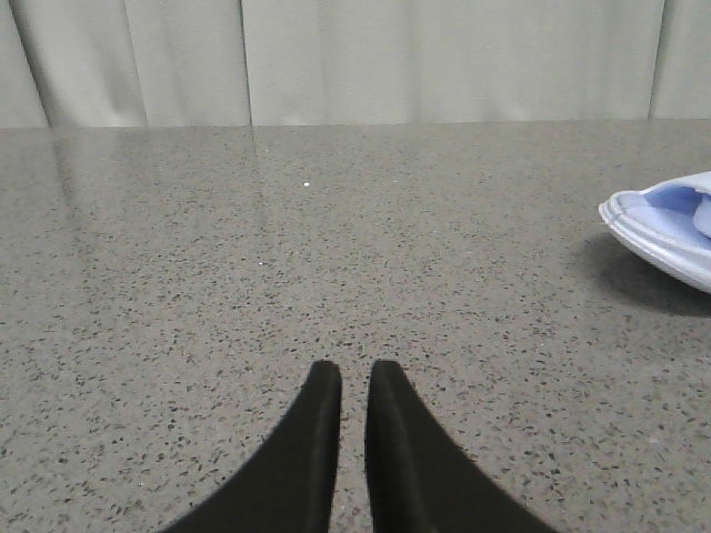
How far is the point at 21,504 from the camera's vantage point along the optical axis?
0.594ft

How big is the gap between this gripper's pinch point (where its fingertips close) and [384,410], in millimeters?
26

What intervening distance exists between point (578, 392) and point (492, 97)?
0.442 meters

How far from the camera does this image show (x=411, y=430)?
8.5cm

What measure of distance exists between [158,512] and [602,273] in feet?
0.809

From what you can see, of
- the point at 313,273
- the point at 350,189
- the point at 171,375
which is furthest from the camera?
the point at 350,189

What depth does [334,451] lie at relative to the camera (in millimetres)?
79

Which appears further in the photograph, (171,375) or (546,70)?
(546,70)

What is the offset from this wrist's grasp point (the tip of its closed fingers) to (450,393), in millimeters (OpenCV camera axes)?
(39, 27, 107)

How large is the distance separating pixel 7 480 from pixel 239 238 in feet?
0.642

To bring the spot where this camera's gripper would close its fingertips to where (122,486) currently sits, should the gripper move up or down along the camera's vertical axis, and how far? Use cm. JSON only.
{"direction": "down", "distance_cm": 4.9}

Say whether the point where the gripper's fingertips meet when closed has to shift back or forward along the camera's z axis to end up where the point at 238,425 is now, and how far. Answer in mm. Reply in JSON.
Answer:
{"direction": "forward", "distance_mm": 94}

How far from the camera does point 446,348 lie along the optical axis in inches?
9.82

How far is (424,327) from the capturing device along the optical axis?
26.5cm

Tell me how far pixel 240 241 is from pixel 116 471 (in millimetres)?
182

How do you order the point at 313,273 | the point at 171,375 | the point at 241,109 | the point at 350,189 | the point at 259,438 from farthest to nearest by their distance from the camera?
the point at 241,109
the point at 350,189
the point at 313,273
the point at 171,375
the point at 259,438

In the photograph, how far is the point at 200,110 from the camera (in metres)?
0.611

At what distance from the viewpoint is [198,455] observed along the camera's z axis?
19.8 cm

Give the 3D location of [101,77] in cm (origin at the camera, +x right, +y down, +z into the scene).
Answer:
(-27.6, -18.2, 60.0)

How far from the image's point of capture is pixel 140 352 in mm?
252

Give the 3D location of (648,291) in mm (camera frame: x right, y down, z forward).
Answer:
(152, 24, 287)

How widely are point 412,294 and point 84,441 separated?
163mm

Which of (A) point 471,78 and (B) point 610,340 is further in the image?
(A) point 471,78

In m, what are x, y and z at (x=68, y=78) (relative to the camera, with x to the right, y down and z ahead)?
(-0.314, -0.182, 0.604)

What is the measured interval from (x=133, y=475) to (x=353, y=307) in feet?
0.419

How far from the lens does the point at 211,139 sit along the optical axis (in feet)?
1.884

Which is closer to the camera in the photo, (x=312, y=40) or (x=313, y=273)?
(x=313, y=273)
